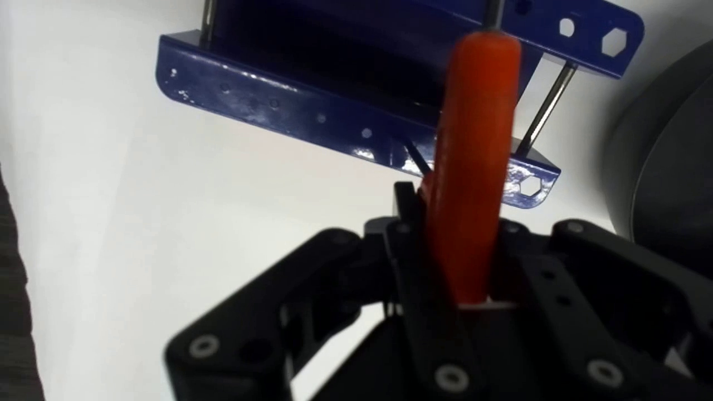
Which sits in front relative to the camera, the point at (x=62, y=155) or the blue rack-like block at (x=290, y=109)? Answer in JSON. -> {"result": "blue rack-like block at (x=290, y=109)"}
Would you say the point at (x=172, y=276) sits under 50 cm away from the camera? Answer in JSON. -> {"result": true}
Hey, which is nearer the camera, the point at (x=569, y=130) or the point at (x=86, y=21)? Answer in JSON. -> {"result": "point at (x=86, y=21)"}
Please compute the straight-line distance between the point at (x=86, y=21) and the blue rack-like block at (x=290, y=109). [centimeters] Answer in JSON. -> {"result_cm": 15.4}
